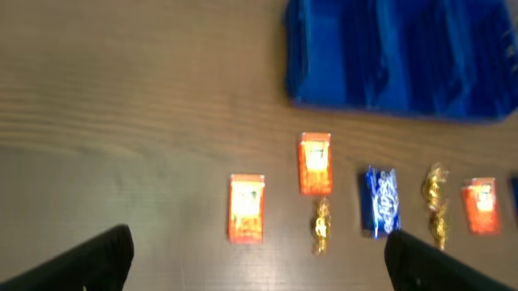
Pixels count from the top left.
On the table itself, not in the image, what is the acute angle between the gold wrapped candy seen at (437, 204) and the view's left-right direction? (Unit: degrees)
approx. 77°
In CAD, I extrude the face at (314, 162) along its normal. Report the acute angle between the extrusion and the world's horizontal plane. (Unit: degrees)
approx. 81°
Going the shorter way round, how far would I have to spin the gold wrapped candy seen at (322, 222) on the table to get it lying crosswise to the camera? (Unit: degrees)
approx. 78°
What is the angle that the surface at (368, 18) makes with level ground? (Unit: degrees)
approx. 88°
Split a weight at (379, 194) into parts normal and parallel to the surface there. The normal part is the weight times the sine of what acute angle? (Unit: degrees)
approx. 86°
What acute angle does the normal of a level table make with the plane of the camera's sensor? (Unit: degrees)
approx. 70°
